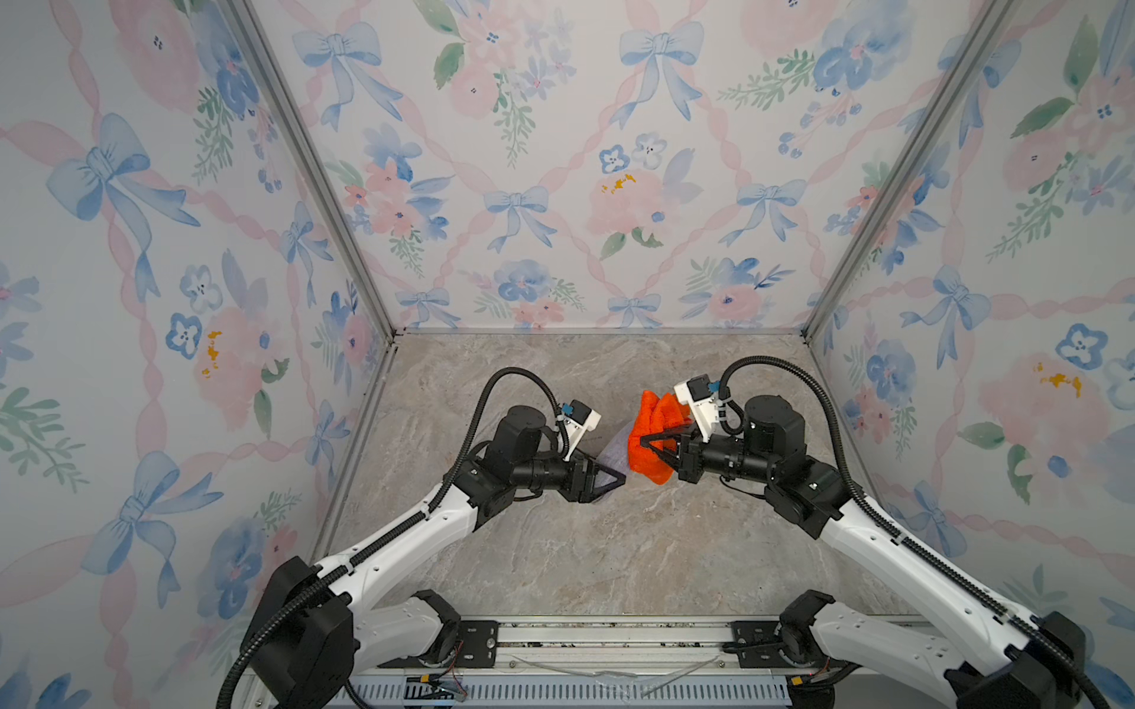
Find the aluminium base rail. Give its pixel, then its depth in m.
(560, 662), 0.747 m
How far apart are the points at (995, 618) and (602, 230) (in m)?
0.908
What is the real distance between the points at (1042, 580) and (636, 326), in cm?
91.6
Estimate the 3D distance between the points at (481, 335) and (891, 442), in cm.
101.6
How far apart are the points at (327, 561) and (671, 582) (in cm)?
61.2
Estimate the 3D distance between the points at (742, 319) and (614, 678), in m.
0.938
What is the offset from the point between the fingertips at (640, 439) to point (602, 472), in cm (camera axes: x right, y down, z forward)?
-5.7, 6.5, 5.9
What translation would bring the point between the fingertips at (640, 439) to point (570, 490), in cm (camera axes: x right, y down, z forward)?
-11.1, 7.0, -4.2
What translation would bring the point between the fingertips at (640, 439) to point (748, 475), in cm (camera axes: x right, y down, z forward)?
13.5, 3.7, -8.9
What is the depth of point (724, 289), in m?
1.170
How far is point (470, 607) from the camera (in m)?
0.798
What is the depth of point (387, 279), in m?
1.132
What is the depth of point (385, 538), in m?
0.471
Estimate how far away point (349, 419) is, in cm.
108.1
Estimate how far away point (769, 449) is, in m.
0.566
